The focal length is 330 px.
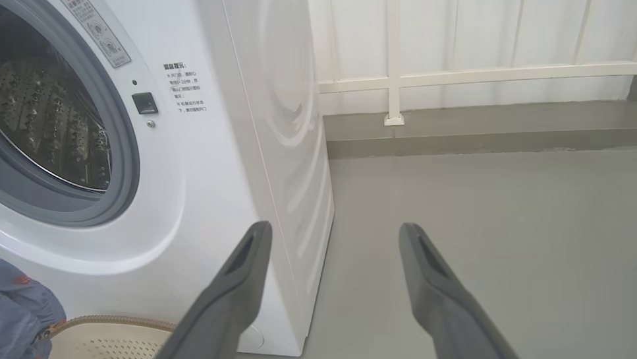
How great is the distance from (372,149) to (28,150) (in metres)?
0.93

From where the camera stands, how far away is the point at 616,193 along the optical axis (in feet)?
2.68

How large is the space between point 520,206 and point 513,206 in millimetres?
18

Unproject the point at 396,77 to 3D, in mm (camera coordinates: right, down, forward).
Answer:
(273, -355, 1158)

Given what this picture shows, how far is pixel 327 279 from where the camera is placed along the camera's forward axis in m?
0.71

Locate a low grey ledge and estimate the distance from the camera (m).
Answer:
(532,133), 1.037 m

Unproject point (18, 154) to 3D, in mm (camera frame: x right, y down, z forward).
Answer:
(-485, -40, 523)

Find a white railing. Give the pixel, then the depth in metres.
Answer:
(498, 70), 1.099 metres

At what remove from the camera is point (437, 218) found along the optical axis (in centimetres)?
84.1

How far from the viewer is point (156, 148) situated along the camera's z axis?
37.7 cm

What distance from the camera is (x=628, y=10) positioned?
3.158 feet

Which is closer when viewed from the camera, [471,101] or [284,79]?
[284,79]

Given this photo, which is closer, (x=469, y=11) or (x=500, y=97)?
(x=469, y=11)

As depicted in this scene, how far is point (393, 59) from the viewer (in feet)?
3.70

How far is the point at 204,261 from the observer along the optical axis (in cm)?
43.5

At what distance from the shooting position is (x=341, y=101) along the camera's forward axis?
1.31m

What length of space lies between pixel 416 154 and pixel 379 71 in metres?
0.33

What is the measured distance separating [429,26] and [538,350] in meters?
0.99

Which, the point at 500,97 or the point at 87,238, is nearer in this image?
the point at 87,238
